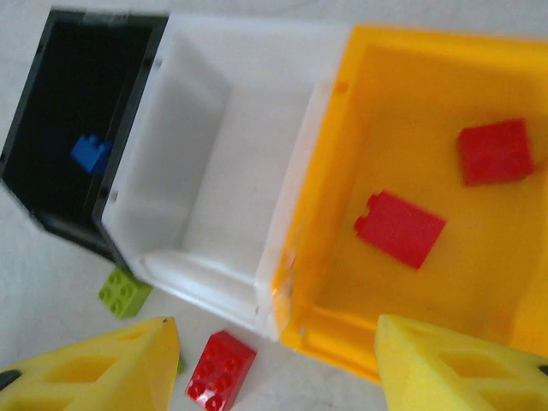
Input: Is the Euclidean distance from the gripper fingertips to the white container at (x=214, y=155) at most 20 inches? Reply YES or NO.
Output: YES
Input: Does the straight-line distance between the gripper's fingertips and the orange container at (x=342, y=257) exceed 2.7 inches? Reply YES or NO.
Output: YES
Input: Is the lime brick at (x=125, y=293) within the 5 inches mark from the gripper's fingertips when measured in a straight line? Reply YES or NO.
Output: NO
Input: Horizontally in the frame, is the red brick at (x=221, y=367) to the right or left of the hand?
Output: left
